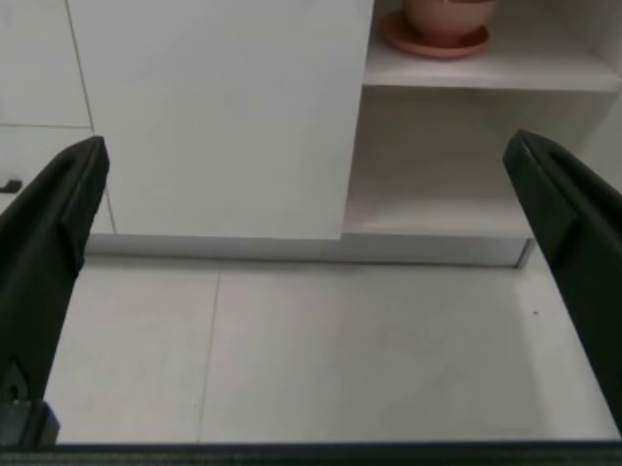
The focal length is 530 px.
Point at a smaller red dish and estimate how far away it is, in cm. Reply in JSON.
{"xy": [405, 39], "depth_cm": 82.0}
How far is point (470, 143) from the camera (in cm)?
108.8
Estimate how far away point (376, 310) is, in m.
0.930
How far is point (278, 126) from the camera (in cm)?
77.8
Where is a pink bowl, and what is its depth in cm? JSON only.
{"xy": [465, 7], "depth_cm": 77.6}
